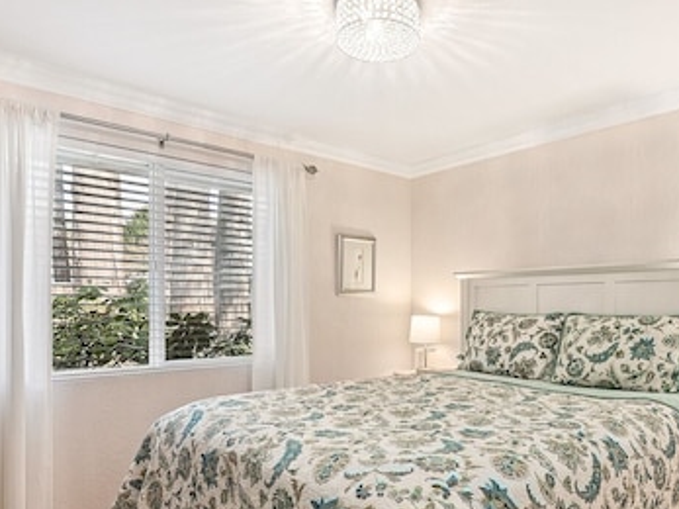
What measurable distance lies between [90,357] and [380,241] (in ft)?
7.20

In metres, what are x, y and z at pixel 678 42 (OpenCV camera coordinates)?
(1.53, -0.94, 2.35)

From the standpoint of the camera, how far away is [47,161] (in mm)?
2839

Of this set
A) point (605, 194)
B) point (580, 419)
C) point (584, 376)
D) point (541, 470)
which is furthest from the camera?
point (605, 194)

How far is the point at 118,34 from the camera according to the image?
254 centimetres

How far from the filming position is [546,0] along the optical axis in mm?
2102

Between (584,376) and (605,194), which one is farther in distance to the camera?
(605,194)

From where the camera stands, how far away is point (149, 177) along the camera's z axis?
3.26 meters

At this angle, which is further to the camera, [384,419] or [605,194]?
[605,194]

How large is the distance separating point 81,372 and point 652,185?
3.28m

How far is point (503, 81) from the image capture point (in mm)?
2828

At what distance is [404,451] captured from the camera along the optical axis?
147 cm

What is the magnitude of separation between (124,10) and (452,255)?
2645mm

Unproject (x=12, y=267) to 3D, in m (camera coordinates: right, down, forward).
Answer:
(-1.50, 0.08, 2.68)

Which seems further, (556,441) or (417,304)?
(417,304)

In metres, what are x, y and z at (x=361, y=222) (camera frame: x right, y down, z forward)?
(0.19, -0.23, 4.15)

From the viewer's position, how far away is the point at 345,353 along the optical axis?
3.97 meters

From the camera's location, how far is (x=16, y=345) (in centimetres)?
263

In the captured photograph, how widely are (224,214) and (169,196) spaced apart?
1.14 ft

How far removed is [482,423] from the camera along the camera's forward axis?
1809mm

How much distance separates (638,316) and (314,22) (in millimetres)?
2185

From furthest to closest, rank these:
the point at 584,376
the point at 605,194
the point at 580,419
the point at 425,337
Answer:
the point at 425,337 → the point at 605,194 → the point at 584,376 → the point at 580,419

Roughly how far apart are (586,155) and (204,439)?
109 inches
